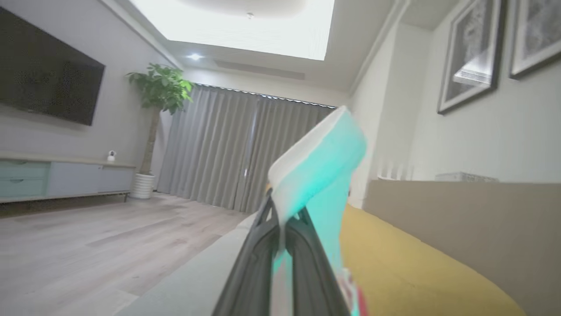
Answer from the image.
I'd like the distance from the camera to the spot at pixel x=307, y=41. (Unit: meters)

2.610 m

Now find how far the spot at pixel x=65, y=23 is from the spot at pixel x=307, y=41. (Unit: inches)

99.1 in

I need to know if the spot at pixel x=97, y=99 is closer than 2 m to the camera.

No

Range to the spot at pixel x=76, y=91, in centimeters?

214.1 cm

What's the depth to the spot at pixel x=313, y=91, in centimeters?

361.5 cm

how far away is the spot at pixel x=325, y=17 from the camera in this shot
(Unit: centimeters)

217.8 cm

